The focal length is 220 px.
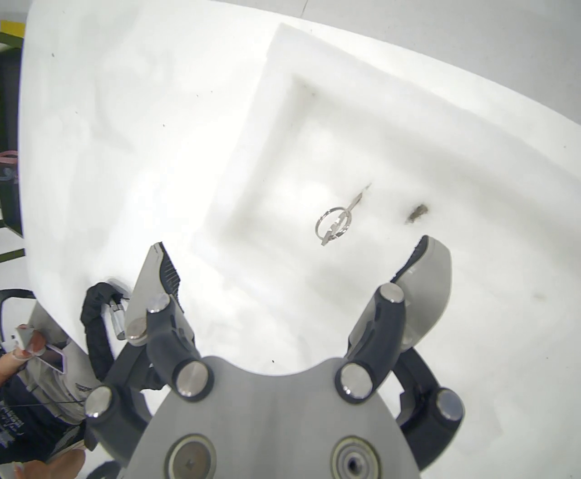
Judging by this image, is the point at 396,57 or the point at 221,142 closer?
the point at 396,57

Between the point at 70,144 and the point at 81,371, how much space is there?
66.3 centimetres

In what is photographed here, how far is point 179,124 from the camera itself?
0.207 meters

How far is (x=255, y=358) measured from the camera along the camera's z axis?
0.798 ft

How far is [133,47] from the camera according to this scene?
0.205 m

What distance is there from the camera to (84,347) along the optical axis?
41.7 cm

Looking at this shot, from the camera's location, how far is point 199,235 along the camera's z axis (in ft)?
0.756

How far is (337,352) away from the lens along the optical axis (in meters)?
0.201

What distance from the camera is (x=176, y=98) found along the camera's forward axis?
7.91 inches

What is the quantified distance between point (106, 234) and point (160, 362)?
1.009ft

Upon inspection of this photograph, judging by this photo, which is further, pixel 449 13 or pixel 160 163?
pixel 160 163

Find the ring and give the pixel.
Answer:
[331, 222]

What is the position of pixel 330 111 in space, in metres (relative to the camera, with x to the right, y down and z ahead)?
(0.035, -0.088, 0.156)

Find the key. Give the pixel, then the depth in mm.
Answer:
(356,199), 160 mm

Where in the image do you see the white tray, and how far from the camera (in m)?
[272, 136], 0.176 m

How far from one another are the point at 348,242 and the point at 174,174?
0.185 meters

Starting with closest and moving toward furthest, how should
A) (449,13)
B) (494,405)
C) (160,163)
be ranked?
(449,13), (494,405), (160,163)

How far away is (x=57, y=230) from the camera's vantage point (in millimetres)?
343

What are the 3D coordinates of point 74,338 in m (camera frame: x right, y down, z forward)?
(-0.433, 0.223, 0.425)

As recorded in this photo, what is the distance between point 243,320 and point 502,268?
0.225 meters
